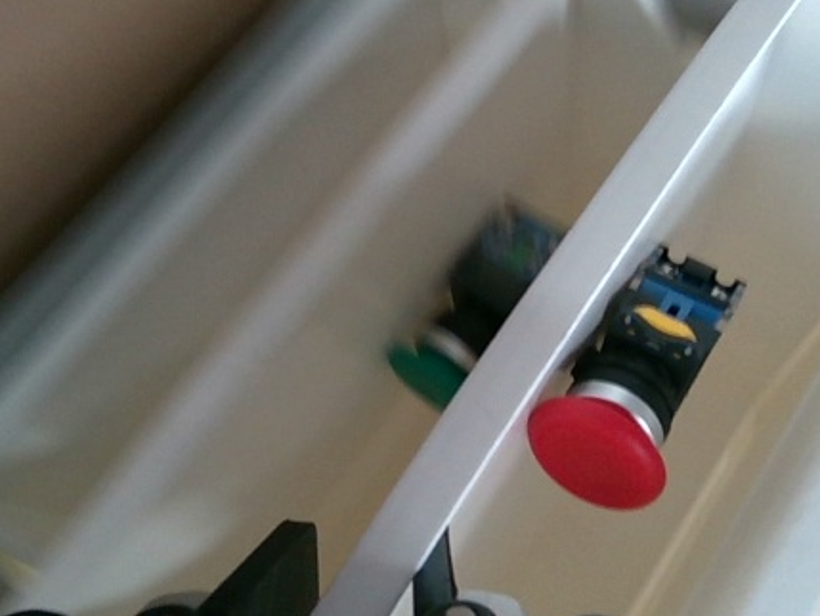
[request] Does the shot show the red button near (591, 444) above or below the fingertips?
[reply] above
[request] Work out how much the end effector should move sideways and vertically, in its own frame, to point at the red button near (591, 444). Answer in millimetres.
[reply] right 56 mm; up 21 mm
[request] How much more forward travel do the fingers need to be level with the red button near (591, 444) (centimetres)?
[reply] 1.8 cm
